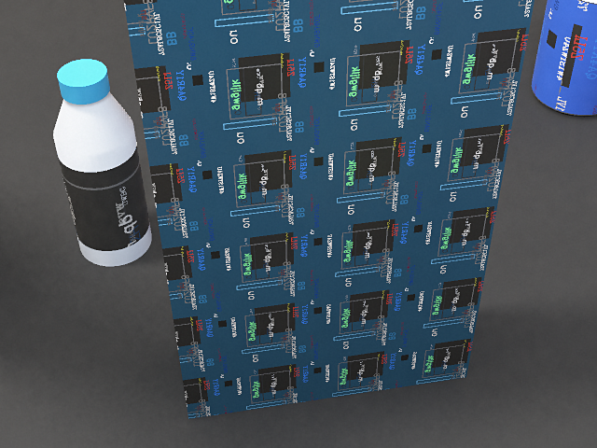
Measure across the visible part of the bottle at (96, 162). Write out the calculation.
Real size ≈ 4.9 cm
Edge pixels: (62, 170), (138, 154)
Apparent size = √((138 − 62)² + (170 − 154)²) = 78 px
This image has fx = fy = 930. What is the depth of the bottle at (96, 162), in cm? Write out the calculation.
Distance = focal length × real size ÷ apparent size = 930 × 4.9 ÷ 78 = 58.4 cm
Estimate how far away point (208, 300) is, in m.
0.488
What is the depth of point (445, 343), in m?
0.548
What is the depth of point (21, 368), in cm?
58.5
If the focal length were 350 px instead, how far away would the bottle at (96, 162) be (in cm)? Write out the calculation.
Distance = focal length × real size ÷ apparent size = 350 × 4.9 ÷ 78 = 22.0 cm
